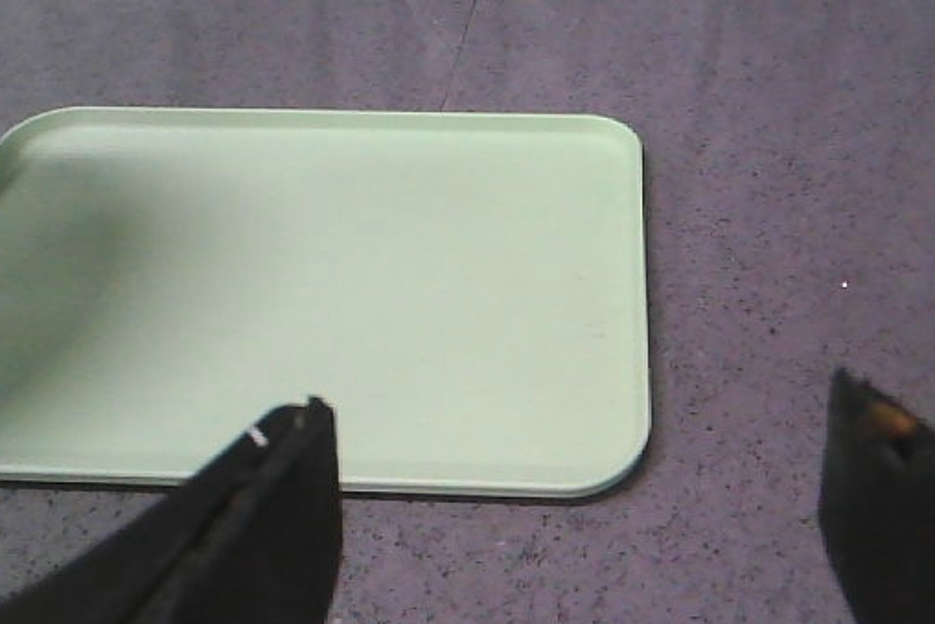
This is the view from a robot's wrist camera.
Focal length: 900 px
Determine if the tray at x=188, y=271 is positioned left of the end effector. (Y/N) -> Y.
Along the approach axis only, how far from the fingertips to the tray? -> The tray: 12.5 in.
